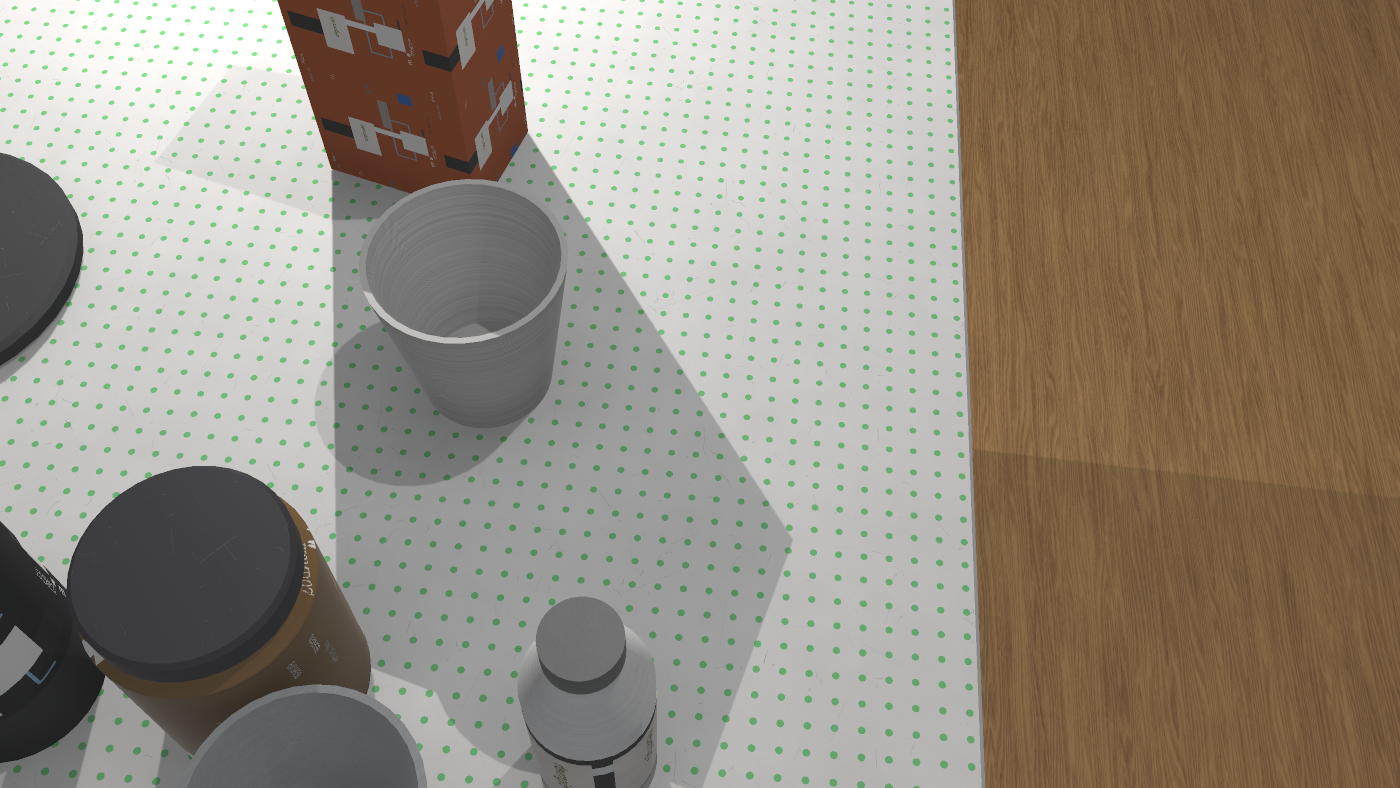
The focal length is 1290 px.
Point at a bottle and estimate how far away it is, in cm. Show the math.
Pixel: (589, 699)
Endpoints: (518, 692), (656, 692)
Apparent size = 656 - 518 = 138 px
Physical size ≈ 4.9 cm
Depth = focal length * physical size / apparent size = 1290 * 4.9 / 138 = 45.8 cm
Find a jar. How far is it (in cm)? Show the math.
Pixel: (209, 600)
Endpoints: (143, 480), (253, 700)
Apparent size = sqrt((253 - 143)^2 + (700 - 480)^2) = 246 px
Physical size ≈ 8.9 cm
Depth = focal length * physical size / apparent size = 1290 * 8.9 / 246 = 46.7 cm
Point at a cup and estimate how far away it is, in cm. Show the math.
Pixel: (470, 289)
Endpoints: (419, 190), (545, 394)
Apparent size = sqrt((545 - 419)^2 + (394 - 190)^2) = 240 px
Physical size ≈ 11.3 cm
Depth = focal length * physical size / apparent size = 1290 * 11.3 / 240 = 60.7 cm
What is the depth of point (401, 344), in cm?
56.8
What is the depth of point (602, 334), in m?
0.664
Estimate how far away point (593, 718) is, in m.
0.446
